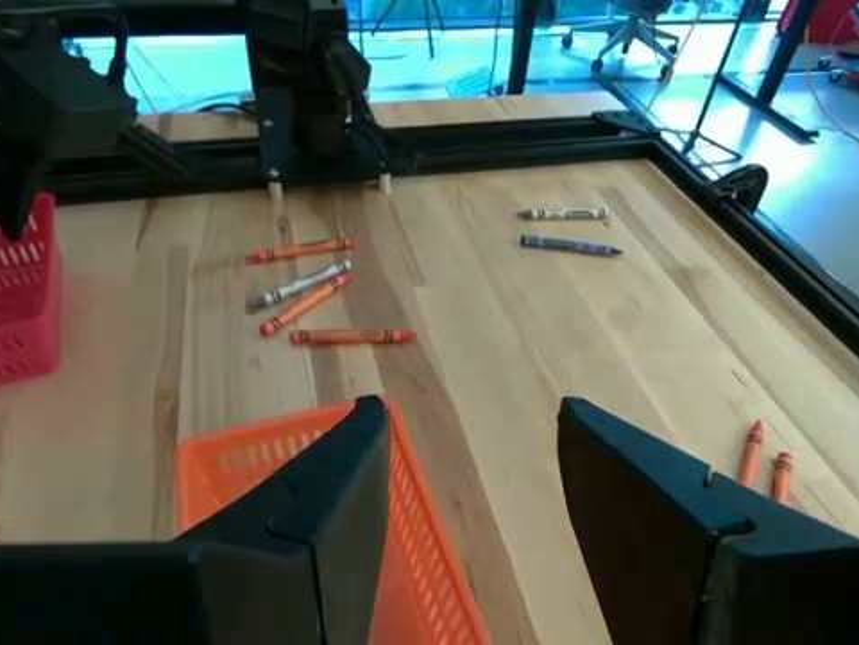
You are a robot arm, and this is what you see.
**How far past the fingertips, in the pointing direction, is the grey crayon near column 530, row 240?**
Looks like 0.421 m.

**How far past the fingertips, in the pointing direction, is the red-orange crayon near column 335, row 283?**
Looks like 0.354 m.

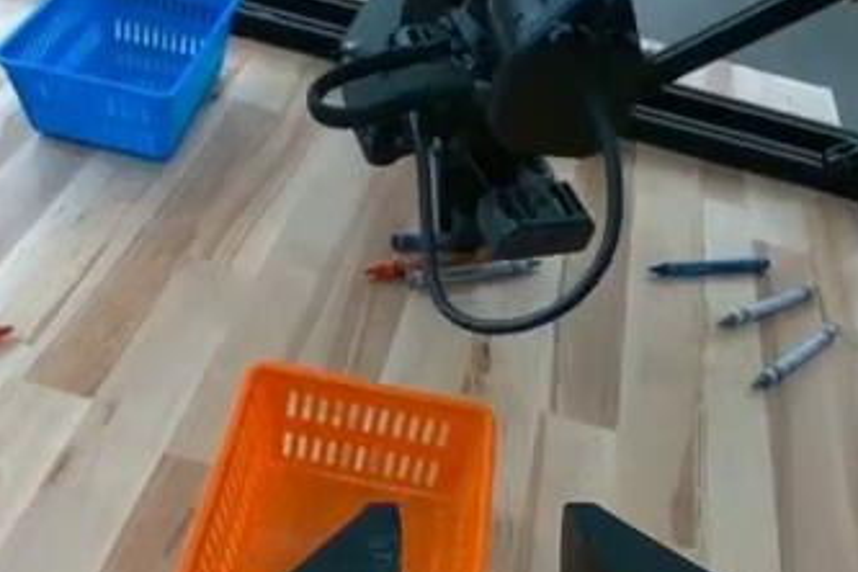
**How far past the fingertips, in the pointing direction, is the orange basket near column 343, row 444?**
Looks like 0.267 m.

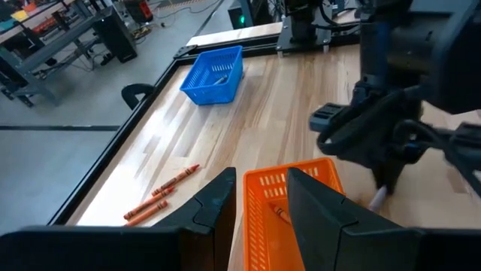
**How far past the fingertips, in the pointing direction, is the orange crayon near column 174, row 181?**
Looks like 0.266 m.

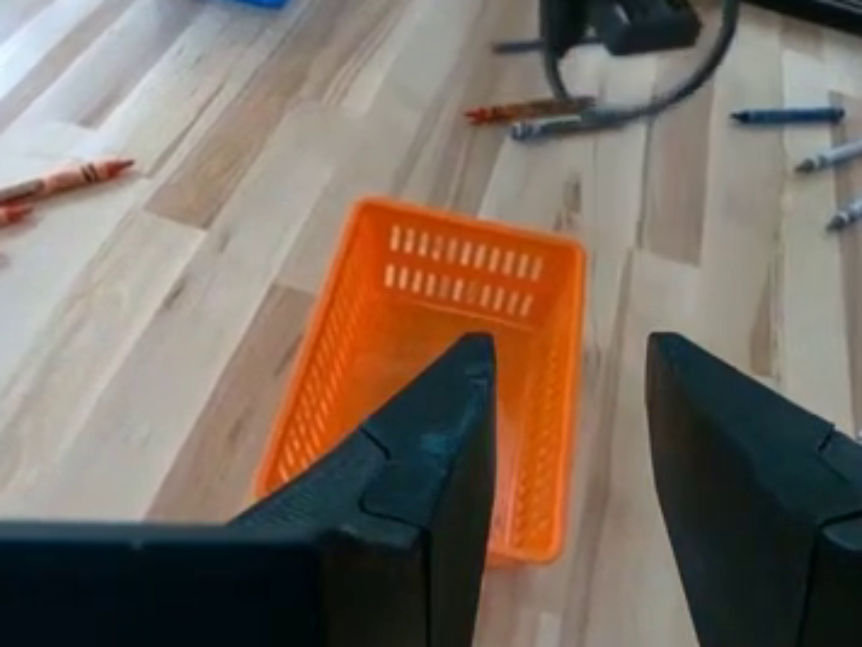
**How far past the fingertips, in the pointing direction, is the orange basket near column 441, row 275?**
Looks like 0.267 m.

